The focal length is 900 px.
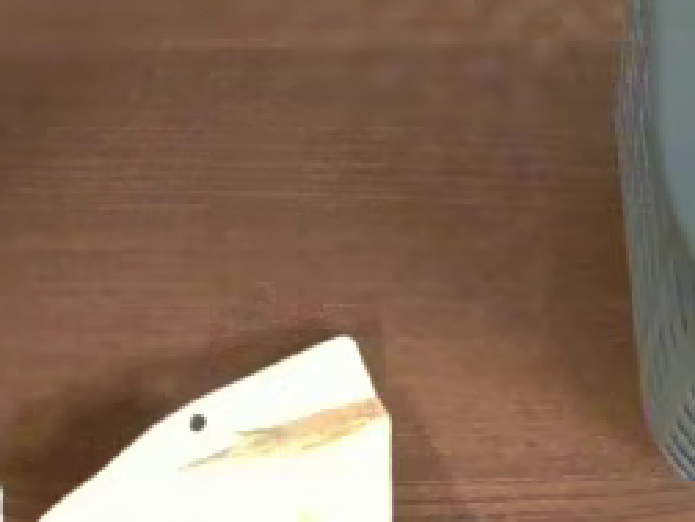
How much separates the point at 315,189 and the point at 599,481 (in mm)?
201

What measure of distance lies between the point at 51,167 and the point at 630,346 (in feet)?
1.051

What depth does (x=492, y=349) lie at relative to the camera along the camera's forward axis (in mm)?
428

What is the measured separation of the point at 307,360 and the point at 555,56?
222mm

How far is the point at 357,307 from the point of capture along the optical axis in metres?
0.444

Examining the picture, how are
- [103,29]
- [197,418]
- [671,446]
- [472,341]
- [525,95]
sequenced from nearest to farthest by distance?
[671,446] < [197,418] < [472,341] < [525,95] < [103,29]

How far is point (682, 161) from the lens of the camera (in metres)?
0.150

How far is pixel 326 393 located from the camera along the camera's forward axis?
0.413 m

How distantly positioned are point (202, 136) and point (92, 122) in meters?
0.066

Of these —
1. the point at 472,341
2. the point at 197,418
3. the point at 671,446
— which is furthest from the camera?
the point at 472,341

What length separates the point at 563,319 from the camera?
0.429 m

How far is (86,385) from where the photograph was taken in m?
0.445

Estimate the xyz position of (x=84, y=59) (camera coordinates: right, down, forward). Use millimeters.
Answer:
(-155, -120, 529)

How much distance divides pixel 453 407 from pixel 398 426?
27mm

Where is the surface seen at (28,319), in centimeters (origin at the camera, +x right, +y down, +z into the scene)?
(-16.0, 2.8, 46.3)

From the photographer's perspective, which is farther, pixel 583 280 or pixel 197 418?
pixel 583 280

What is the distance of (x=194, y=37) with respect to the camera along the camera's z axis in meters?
0.526

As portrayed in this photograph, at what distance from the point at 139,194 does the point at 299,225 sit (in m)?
0.090

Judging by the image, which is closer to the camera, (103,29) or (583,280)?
(583,280)

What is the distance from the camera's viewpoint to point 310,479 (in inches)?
14.97

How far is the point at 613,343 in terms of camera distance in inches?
16.61

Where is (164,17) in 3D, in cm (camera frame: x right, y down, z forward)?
(-11.0, -14.6, 53.5)
